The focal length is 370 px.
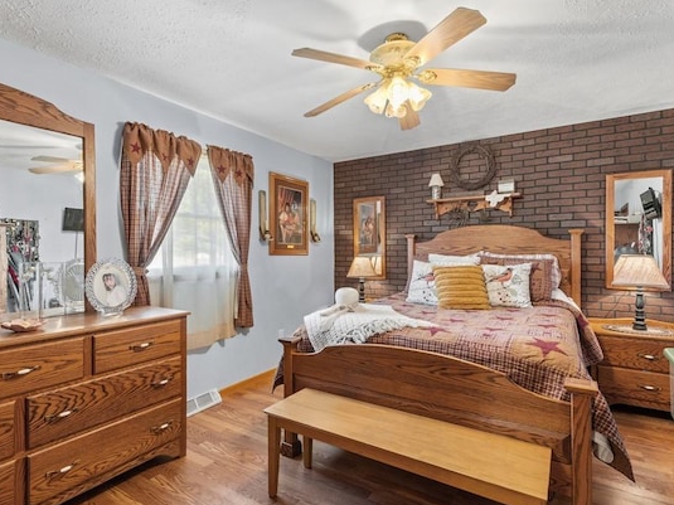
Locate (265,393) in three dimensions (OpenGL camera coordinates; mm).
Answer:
(-631, -1241, -3220)

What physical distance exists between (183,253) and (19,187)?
1.10 metres

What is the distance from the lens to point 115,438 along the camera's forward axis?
189cm

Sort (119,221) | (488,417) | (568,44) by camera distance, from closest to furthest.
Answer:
(488,417) < (568,44) < (119,221)

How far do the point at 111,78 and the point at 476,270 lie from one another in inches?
115

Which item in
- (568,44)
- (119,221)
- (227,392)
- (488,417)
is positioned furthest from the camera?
(227,392)

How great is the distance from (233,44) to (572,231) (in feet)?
9.99

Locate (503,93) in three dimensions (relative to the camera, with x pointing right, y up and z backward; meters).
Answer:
(1.21, 1.15, -2.70)

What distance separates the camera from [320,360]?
83.9 inches

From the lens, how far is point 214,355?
310 cm

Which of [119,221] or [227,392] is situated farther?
[227,392]

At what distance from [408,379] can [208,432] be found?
1530 millimetres

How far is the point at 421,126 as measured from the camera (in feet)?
11.2

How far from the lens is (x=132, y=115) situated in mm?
2558

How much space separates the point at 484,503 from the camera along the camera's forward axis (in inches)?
70.3

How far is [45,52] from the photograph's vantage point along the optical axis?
82.8 inches

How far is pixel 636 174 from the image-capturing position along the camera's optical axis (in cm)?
306

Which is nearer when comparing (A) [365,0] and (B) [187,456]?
(A) [365,0]

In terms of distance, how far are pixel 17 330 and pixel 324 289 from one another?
3162 millimetres

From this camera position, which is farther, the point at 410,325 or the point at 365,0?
the point at 410,325

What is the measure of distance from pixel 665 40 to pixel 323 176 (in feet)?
10.5

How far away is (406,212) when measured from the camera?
418 centimetres

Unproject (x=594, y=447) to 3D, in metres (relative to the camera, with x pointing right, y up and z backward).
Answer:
(1.09, -0.83, -1.55)
